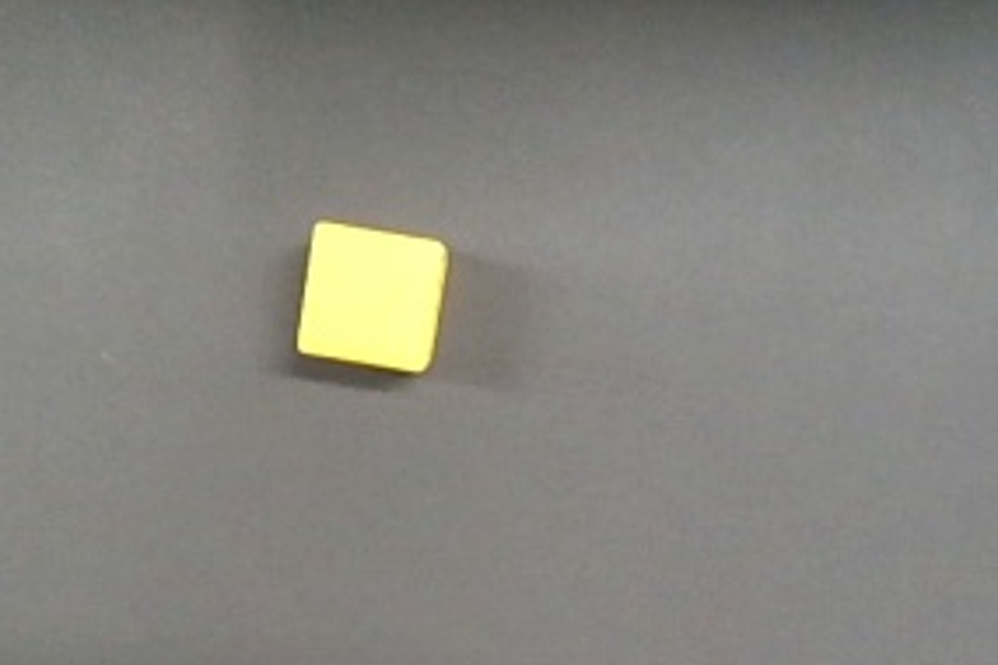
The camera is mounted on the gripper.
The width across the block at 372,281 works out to two inches.
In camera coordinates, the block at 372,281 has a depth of twenty inches.
